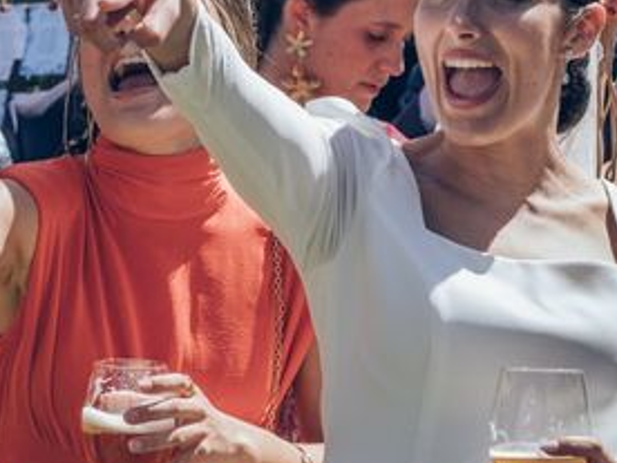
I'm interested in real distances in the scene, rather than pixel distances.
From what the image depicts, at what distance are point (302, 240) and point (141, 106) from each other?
2.87 feet

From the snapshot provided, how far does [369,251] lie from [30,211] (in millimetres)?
910

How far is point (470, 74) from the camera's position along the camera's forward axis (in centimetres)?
361

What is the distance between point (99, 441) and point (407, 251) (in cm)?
58

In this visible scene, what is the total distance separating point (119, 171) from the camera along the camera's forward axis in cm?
423

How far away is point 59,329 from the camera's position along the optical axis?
412 centimetres

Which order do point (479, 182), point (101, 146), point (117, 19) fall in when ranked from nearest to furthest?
point (117, 19)
point (479, 182)
point (101, 146)

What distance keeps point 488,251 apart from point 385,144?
21cm

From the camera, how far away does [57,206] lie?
415 centimetres

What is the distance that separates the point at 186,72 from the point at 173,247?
3.68 ft

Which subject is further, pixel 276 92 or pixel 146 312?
pixel 146 312

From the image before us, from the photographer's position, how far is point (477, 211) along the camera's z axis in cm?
357

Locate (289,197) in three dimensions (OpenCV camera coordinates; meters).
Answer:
(-0.03, -0.04, 3.34)

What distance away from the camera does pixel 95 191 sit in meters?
4.23

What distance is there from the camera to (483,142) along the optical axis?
3557 mm

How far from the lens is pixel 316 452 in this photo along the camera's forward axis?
4283 mm

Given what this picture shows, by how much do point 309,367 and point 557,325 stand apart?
44.6 inches

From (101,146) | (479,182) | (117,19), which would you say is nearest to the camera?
(117,19)

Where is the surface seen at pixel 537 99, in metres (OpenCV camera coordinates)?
(0.34, -0.19, 3.65)

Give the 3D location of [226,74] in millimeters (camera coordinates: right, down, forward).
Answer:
(-104, -199, 3180)

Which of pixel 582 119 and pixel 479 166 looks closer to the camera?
pixel 479 166

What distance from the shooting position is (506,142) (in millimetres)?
3643

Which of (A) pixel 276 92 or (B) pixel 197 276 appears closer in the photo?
(A) pixel 276 92
